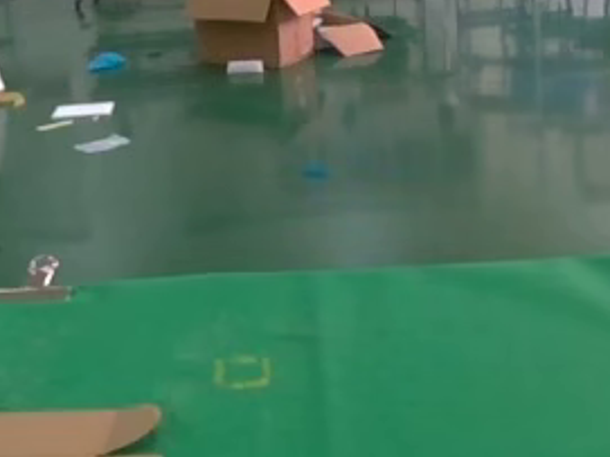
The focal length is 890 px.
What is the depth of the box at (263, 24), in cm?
462.2
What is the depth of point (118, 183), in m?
3.369
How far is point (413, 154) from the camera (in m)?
3.518
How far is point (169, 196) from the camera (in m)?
3.226
